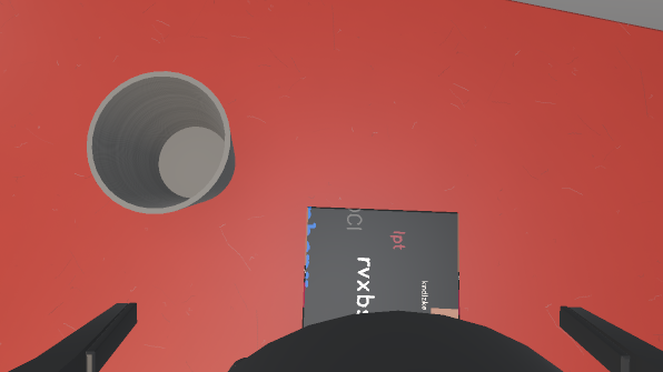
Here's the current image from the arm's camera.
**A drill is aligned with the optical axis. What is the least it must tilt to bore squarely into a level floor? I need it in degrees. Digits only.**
6

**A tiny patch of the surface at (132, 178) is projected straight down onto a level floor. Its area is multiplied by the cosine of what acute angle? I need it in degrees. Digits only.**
82

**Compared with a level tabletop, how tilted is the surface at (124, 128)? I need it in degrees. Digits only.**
82

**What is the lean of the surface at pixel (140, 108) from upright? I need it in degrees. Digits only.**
8

